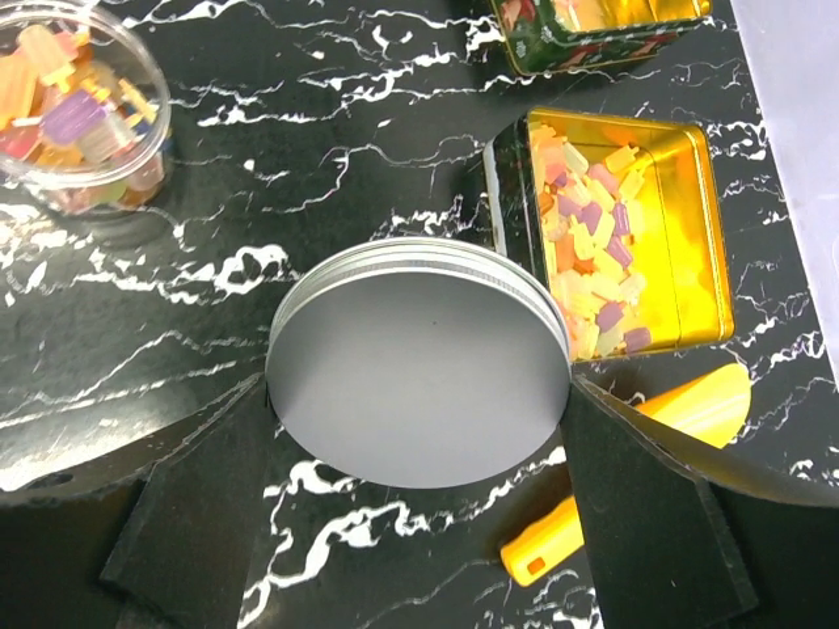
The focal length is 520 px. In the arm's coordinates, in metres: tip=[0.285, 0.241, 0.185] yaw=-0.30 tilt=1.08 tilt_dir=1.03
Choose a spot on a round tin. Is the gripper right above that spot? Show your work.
Round tin: pixel (417, 367)
Where the gripper would land: (418, 386)
Error right in the picture ~ -0.007 m
Error up in the picture ~ 0.004 m
Picture right, in the arm's axes = (cos(yaw), sin(yaw)) = (cos(-0.30), sin(-0.30)) = (0.955, -0.296)
Picture up, in the arm's axes = (-sin(yaw), cos(yaw)) = (0.296, 0.955)
Move = error right * picture right + error up * picture up = -0.007 * (0.955, -0.296) + 0.004 * (0.296, 0.955) = (-0.006, 0.006) m
Goal = tip + move = (0.285, 0.241) + (-0.006, 0.006) = (0.279, 0.247) m
Length of the move = sqrt((-0.006)**2 + 0.006**2) = 0.008 m
Lined up (within 0.02 m)? 0.008 < 0.02, so yes
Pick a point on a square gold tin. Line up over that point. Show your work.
Square gold tin: pixel (679, 252)
Where the gripper would land: (418, 386)
Error right in the picture ~ 0.296 m
Error up in the picture ~ 0.115 m
Picture right, in the arm's axes = (cos(yaw), sin(yaw)) = (cos(-0.30), sin(-0.30)) = (0.955, -0.296)
Picture up, in the arm's axes = (-sin(yaw), cos(yaw)) = (0.296, 0.955)
Move = error right * picture right + error up * picture up = 0.296 * (0.955, -0.296) + 0.115 * (0.296, 0.955) = (0.317, 0.022) m
Goal = tip + move = (0.285, 0.241) + (0.317, 0.022) = (0.602, 0.263) m
Length of the move = sqrt(0.317**2 + 0.022**2) = 0.318 m
Lined up before the move (within 0.02 m)? 0.318 >= 0.02, so no
